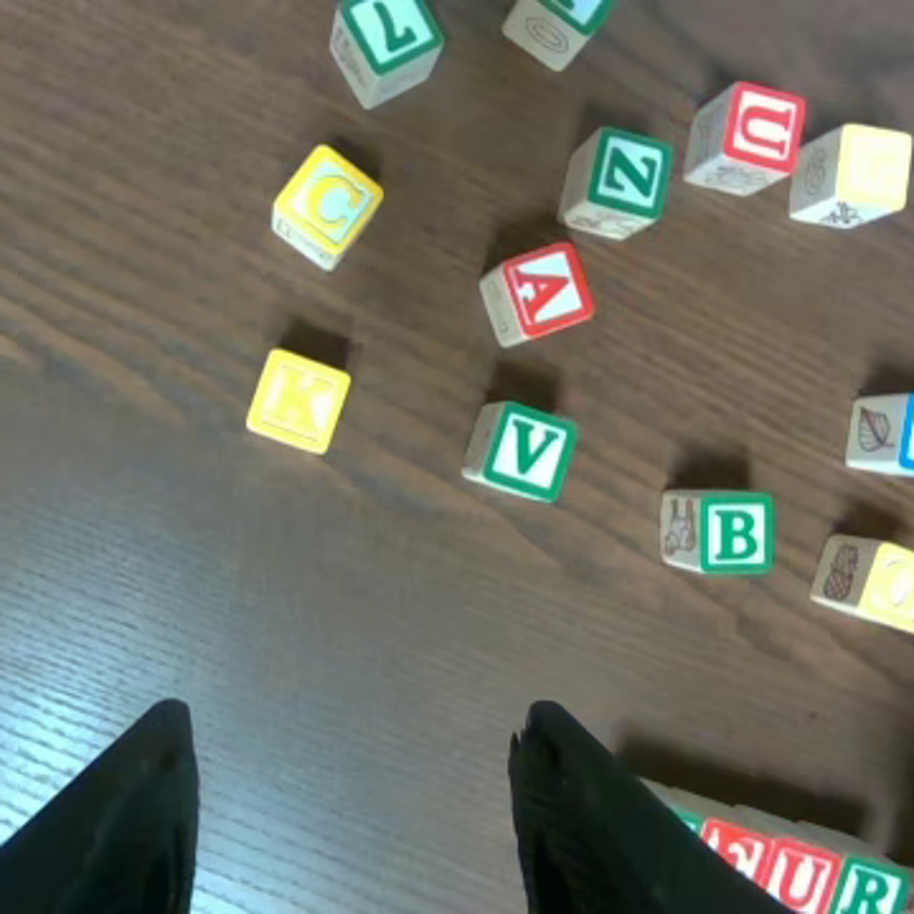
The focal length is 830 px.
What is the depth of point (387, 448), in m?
0.327
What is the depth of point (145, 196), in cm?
31.5
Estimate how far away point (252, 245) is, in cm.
32.0
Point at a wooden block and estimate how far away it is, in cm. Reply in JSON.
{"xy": [752, 123], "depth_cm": 31.1}
